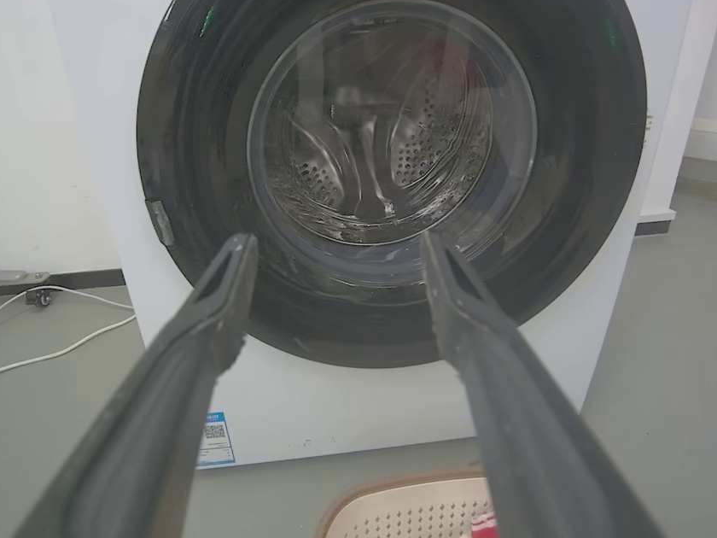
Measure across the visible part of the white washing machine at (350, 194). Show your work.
True span ≈ 59.8 cm
Opposite edges: (102, 194), (642, 194)
Span in the image = 642 - 102 = 540 px
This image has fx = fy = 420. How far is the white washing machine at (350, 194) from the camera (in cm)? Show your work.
Depth = focal length × true span / span in the image = 420 × 59.8 / 540 = 46.5 cm
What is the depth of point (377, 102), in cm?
46.0
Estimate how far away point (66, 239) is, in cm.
106.2
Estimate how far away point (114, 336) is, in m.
0.946
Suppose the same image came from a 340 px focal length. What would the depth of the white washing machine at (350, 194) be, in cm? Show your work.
Depth = focal length × true span / span in the image = 340 × 59.8 / 540 = 37.7 cm
